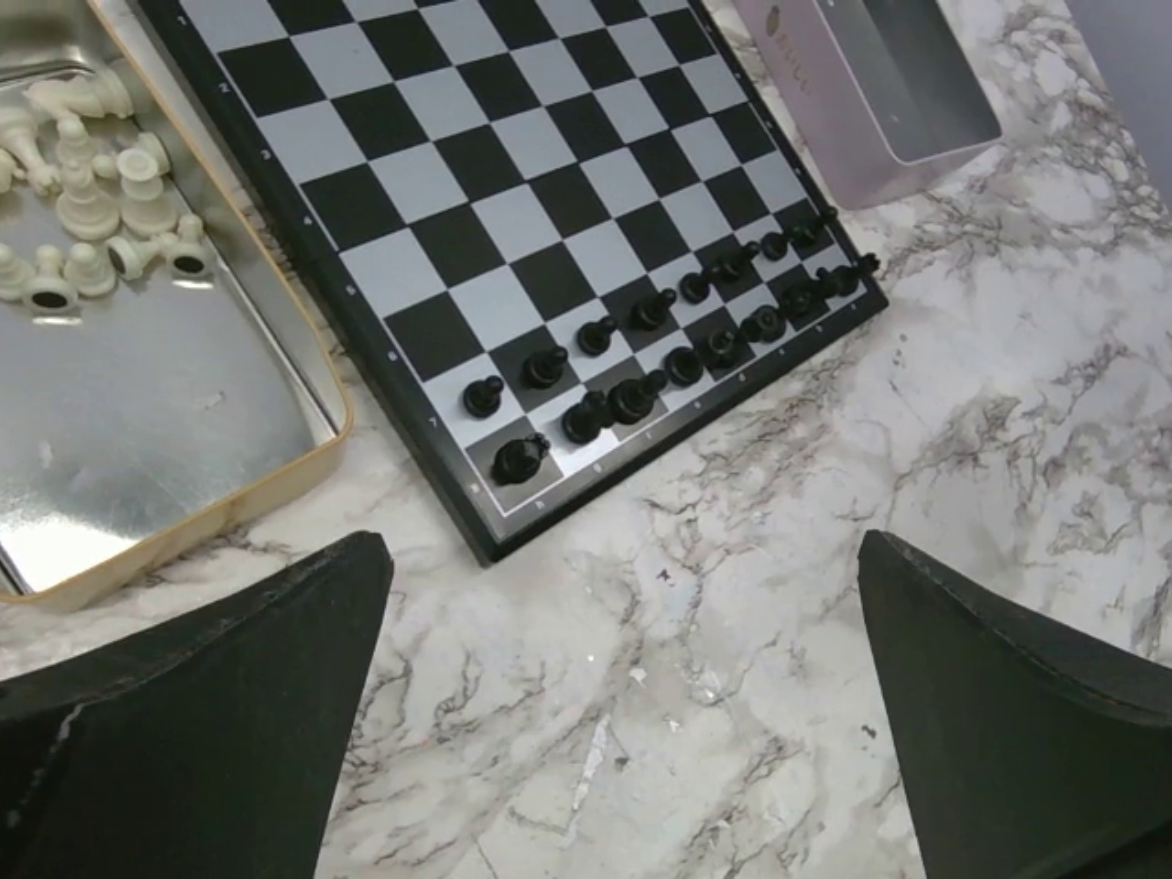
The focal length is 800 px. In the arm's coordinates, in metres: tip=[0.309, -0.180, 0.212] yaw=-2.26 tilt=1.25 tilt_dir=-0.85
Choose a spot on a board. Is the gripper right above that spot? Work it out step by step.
Board: pixel (513, 156)
Where the gripper would land: (422, 646)
Error right in the picture ≈ 0.017 m
Error up in the picture ≈ 0.224 m
Picture right, in the arm's axes = (cos(yaw), sin(yaw)) = (cos(-2.26), sin(-2.26)) = (-0.636, -0.772)
Picture up, in the arm's axes = (-sin(yaw), cos(yaw)) = (0.772, -0.636)
Move = error right × picture right + error up × picture up = 0.017 × (-0.636, -0.772) + 0.224 × (0.772, -0.636) = (0.162, -0.156) m
Goal = tip + move = (0.309, -0.180) + (0.162, -0.156) = (0.471, -0.336) m
Distance to move = √(0.162² + (-0.156)²) = 0.225 m
Lined up (within 0.02 m)? 0.225 ≥ 0.02, so no
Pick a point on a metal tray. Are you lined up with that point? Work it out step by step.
Metal tray: pixel (99, 431)
Where the gripper would land: (422, 646)
Error right in the picture ≈ -0.121 m
Error up in the picture ≈ 0.070 m
Picture right, in the arm's axes = (cos(yaw), sin(yaw)) = (cos(-2.26), sin(-2.26)) = (-0.636, -0.772)
Picture up, in the arm's axes = (-sin(yaw), cos(yaw)) = (0.772, -0.636)
Move = error right × picture right + error up × picture up = -0.121 × (-0.636, -0.772) + 0.070 × (0.772, -0.636) = (0.131, 0.049) m
Goal = tip + move = (0.309, -0.180) + (0.131, 0.049) = (0.440, -0.131) m
Distance to move = √(0.131² + 0.049²) = 0.140 m
Lined up (within 0.02 m)? 0.140 ≥ 0.02, so no
